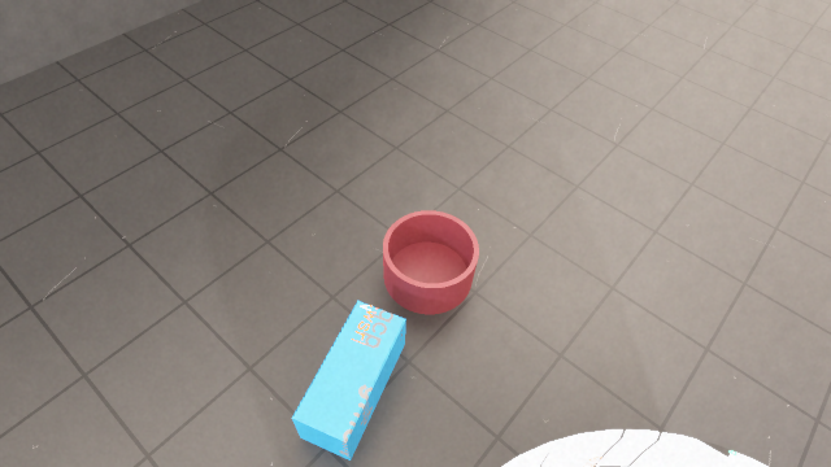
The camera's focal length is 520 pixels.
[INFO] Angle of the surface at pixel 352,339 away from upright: 90 degrees
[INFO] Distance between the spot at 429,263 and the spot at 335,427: 12 centimeters
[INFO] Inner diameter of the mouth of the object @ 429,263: 5 centimeters
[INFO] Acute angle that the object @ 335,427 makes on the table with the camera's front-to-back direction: 20 degrees
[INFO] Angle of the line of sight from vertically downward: 38 degrees
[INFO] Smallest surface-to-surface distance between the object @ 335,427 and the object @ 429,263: 2 centimeters
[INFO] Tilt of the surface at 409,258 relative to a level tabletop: 0 degrees
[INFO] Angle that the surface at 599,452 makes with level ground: 85 degrees
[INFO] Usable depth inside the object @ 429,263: 3 centimeters
